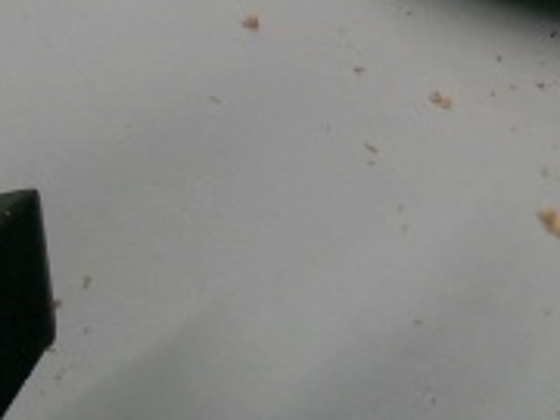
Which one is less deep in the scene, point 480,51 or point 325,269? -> Looks like point 325,269.
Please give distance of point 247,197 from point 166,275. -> Straight line: 25 millimetres.
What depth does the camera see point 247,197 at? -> Depth: 147 millimetres.
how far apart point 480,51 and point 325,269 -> Just about 81 millimetres.
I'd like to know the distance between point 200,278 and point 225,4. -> I'd say 85 millimetres.
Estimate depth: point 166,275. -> Around 135 millimetres.
